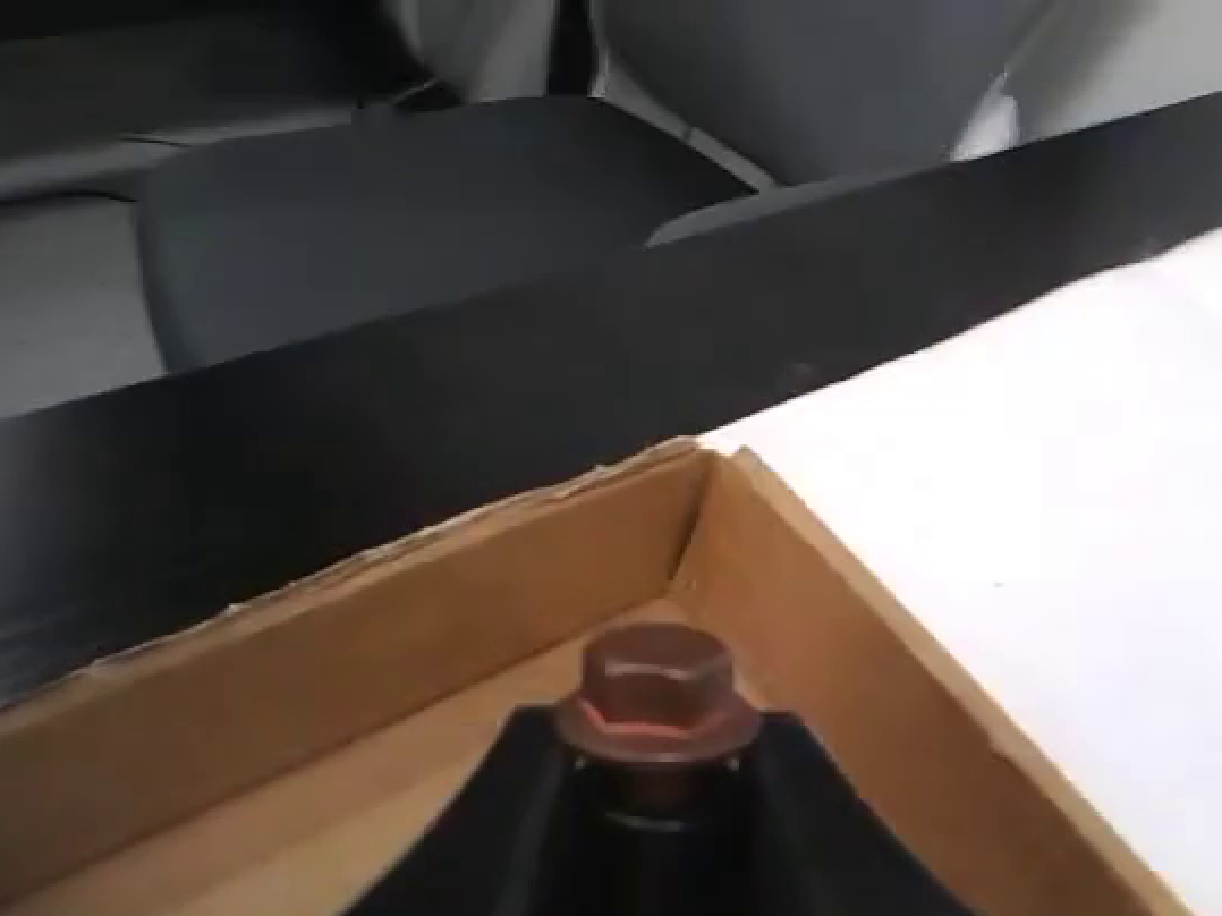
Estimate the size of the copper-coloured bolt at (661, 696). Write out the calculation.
Physical size ≈ 1.6 cm
Edges: (574, 696), (740, 696)
Apparent size = 740 - 574 = 166 px
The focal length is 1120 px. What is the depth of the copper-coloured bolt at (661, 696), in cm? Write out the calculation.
Depth = focal length × physical size / apparent size = 1120 × 1.6 / 166 = 10.8 cm
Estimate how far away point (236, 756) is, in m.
0.181
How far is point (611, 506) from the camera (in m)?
0.200
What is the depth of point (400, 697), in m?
0.197
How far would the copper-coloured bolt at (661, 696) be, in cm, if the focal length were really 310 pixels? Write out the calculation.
Depth = focal length × physical size / apparent size = 310 × 1.6 / 166 = 3.0 cm
